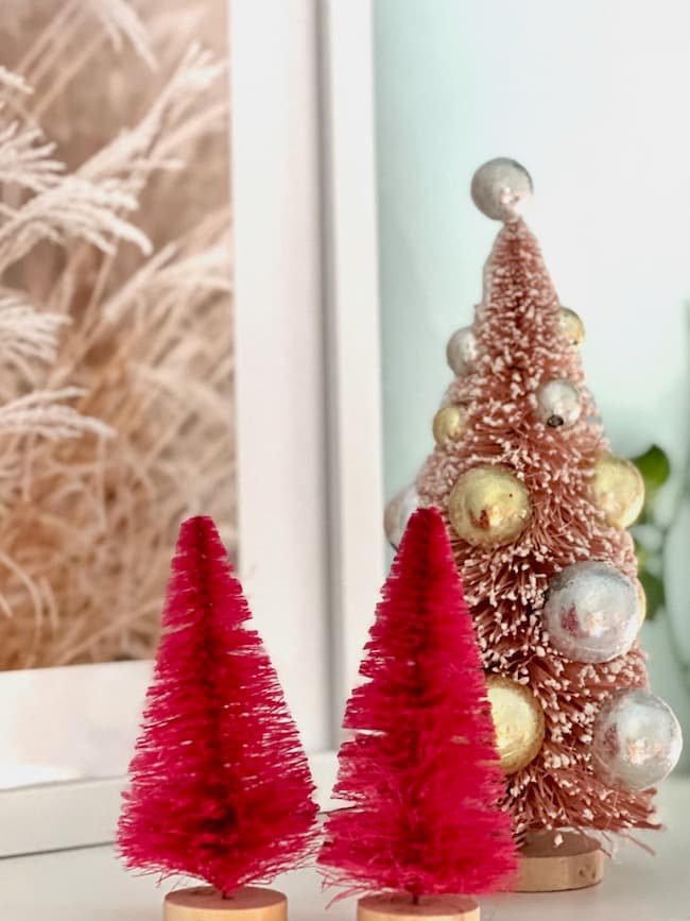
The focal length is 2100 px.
> Where along the depth axis is the mercury glass ornament near x=591, y=612, counting from the camera?
Around 59.6 centimetres.
> Where along the depth axis is point x=509, y=131, counting from the camera?
Around 81.1 centimetres.
> Where along the depth axis is point x=321, y=238, counting from the camera?
Around 74.2 centimetres.
> Where along the depth axis is the round wooden base near x=558, y=863, counting from the camera?
Around 61.7 centimetres.
